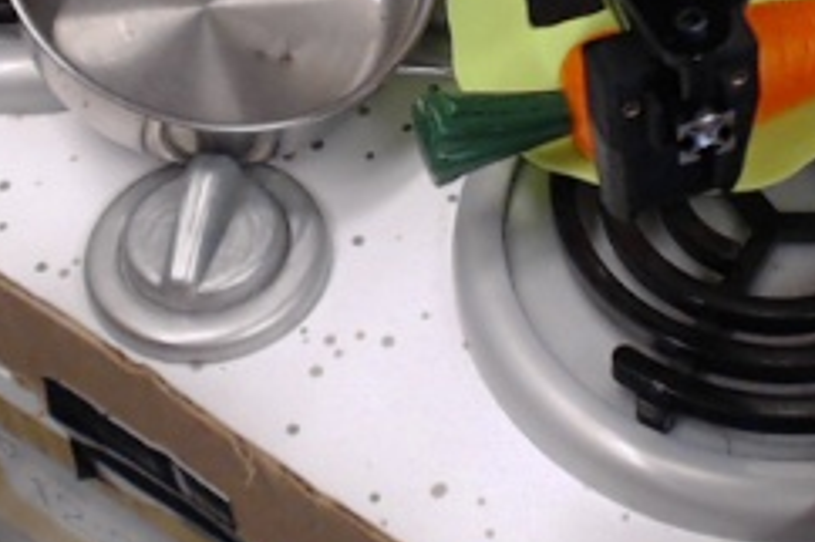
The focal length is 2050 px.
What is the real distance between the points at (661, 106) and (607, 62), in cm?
1.2
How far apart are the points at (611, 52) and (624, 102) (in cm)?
0.9
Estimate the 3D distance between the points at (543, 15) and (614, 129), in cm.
7.4
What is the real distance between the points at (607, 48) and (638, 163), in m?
0.024
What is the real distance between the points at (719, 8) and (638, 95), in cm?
2.4
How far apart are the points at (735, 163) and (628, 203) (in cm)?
2.2
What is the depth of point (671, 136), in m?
0.364
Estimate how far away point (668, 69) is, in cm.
35.1
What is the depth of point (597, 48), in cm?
36.1
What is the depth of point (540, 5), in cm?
42.9
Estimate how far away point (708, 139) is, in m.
0.351
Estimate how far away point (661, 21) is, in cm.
33.9
